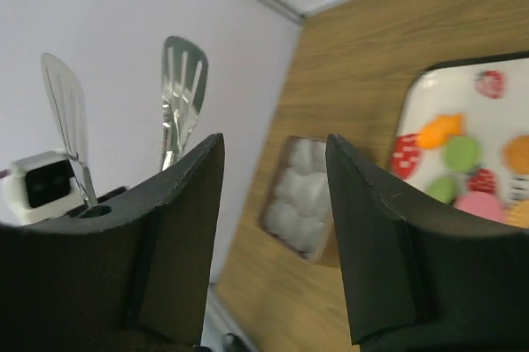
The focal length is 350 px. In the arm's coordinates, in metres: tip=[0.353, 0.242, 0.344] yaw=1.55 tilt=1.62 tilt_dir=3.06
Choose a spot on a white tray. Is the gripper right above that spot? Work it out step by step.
White tray: at (514, 106)
Where the gripper would land: (270, 180)
Error right in the picture ≈ 0.061 m
Error up in the picture ≈ 0.210 m
Picture right, in the arm's axes = (cos(yaw), sin(yaw)) = (cos(1.55), sin(1.55)) = (0.021, 1.000)
Picture up, in the arm's axes = (-sin(yaw), cos(yaw)) = (-1.000, 0.021)
Move = error right × picture right + error up × picture up = 0.061 × (0.021, 1.000) + 0.210 × (-1.000, 0.021) = (-0.209, 0.065) m
Target = tip + move = (0.353, 0.242) + (-0.209, 0.065) = (0.144, 0.307) m
Distance to move = √((-0.209)² + 0.065²) = 0.219 m
Lined up (within 0.02 m)? 0.219 ≥ 0.02, so no
